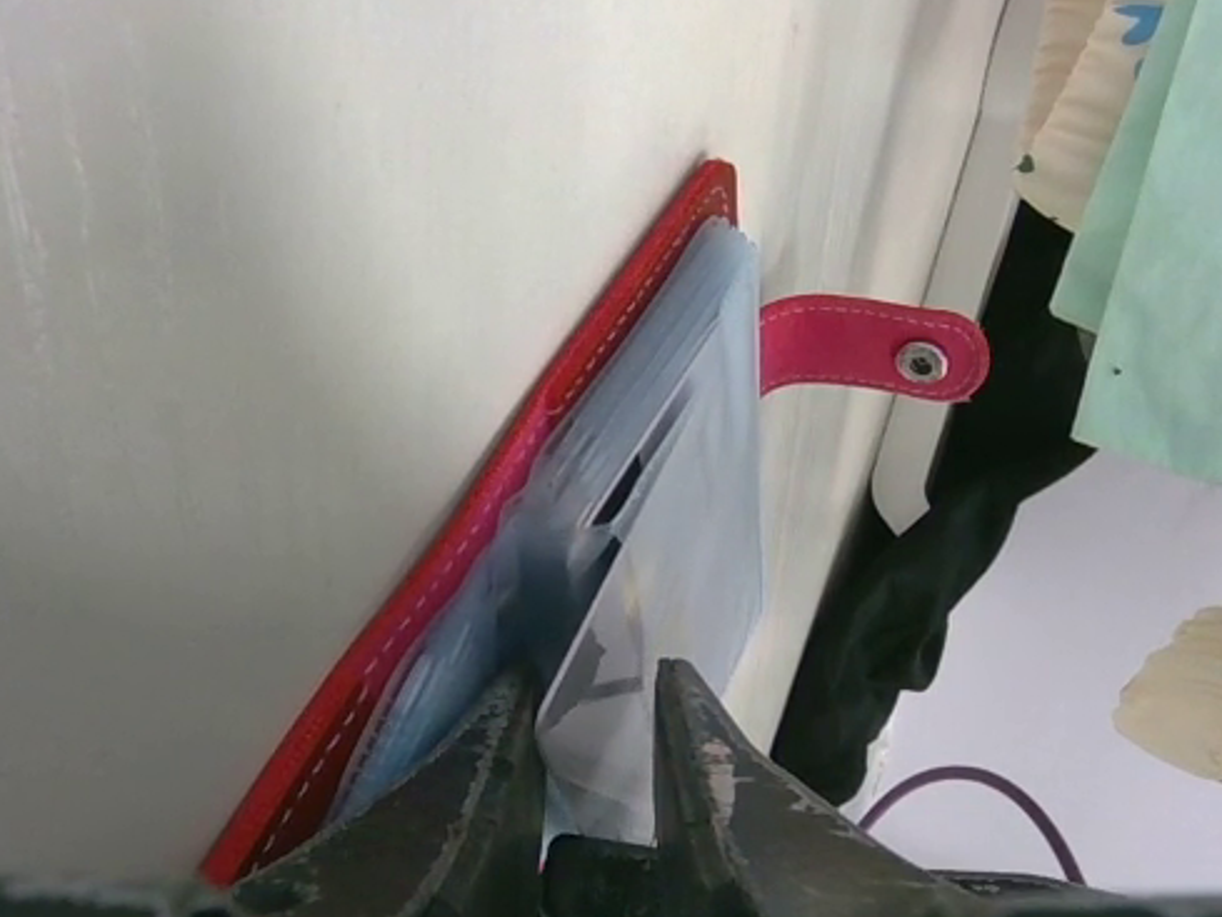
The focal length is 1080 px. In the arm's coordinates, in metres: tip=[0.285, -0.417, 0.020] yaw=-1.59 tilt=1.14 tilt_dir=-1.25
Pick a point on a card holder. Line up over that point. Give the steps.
Card holder: pixel (835, 341)
Spot straight below the gripper: (592, 678)
Gap right in the picture ≈ 0.076 m
Gap up in the picture ≈ 0.023 m
Picture right, in the arm's axes = (cos(yaw), sin(yaw)) = (cos(-1.59), sin(-1.59)) = (-0.019, -1.000)
Picture up, in the arm's axes = (-sin(yaw), cos(yaw)) = (1.000, -0.019)
Move = gap right × picture right + gap up × picture up = 0.076 × (-0.019, -1.000) + 0.023 × (1.000, -0.019) = (0.022, -0.076) m
Goal = tip + move = (0.285, -0.417) + (0.022, -0.076) = (0.307, -0.493) m
Length of the move = √(0.022² + (-0.076)²) = 0.079 m
Already lined up (within 0.02 m)? 0.079 ≥ 0.02, so no
